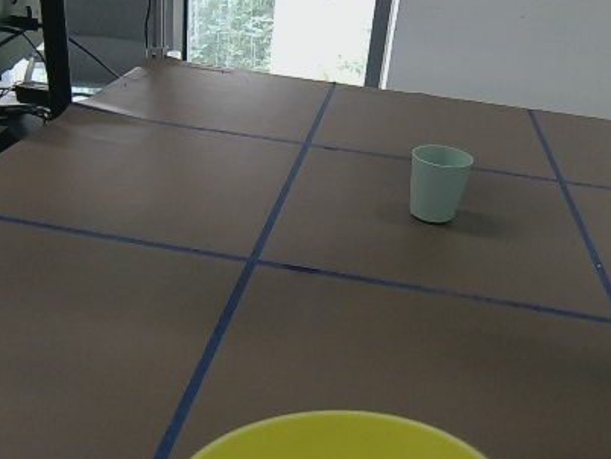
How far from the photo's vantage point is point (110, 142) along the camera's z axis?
1.039m

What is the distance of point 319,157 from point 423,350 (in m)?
0.477

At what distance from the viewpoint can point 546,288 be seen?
79.2cm

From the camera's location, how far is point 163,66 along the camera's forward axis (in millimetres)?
1424

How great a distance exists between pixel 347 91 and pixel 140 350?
90.9cm

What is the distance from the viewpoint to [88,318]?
645mm

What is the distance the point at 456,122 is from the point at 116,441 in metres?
0.958

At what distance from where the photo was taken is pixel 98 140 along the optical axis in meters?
1.040

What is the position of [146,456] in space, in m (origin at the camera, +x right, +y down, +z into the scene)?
(-0.115, 0.165, 0.504)

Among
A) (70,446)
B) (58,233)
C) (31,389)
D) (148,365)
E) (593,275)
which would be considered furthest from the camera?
(593,275)

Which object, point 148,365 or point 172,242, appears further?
point 172,242

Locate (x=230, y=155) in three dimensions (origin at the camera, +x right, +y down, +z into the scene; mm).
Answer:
(-111, -109, 1041)

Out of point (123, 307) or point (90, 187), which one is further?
point (90, 187)

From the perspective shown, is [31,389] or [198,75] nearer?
[31,389]

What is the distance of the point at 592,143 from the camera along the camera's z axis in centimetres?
127.3

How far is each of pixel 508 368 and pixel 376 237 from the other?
10.19 inches

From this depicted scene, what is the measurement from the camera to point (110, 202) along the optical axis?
86.3 centimetres

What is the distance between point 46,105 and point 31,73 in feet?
0.290

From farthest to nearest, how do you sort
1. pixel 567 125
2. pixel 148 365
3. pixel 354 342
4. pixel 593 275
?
pixel 567 125 > pixel 593 275 > pixel 354 342 > pixel 148 365

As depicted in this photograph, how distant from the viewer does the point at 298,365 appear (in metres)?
0.618

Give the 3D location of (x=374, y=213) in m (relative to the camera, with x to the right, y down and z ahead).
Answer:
(0.090, -0.021, 0.919)

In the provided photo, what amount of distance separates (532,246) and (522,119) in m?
0.553

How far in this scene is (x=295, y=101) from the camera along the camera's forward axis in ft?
4.296
